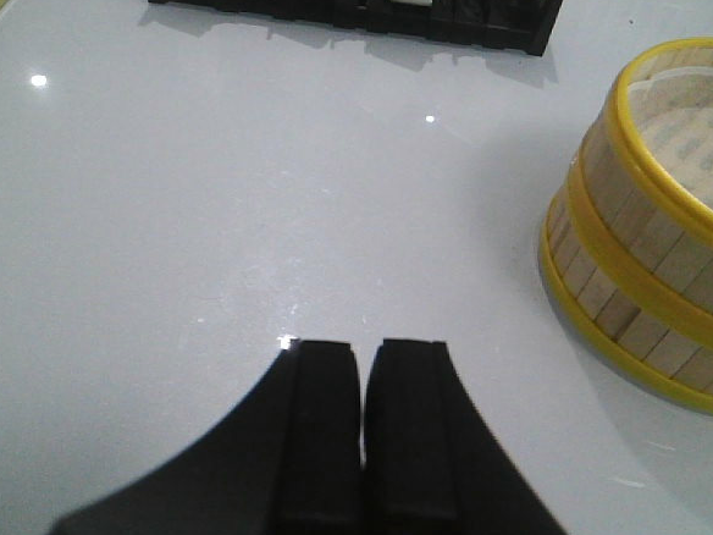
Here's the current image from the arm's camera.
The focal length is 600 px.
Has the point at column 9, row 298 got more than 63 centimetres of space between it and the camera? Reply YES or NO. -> NO.
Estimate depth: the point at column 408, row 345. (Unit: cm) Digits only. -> 11.3
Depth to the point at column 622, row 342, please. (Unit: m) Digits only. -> 0.366
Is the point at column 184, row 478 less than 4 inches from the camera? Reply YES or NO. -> YES.
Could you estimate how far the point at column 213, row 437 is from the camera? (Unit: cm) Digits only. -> 8.2
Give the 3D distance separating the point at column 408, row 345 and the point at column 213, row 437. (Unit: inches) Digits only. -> 1.7
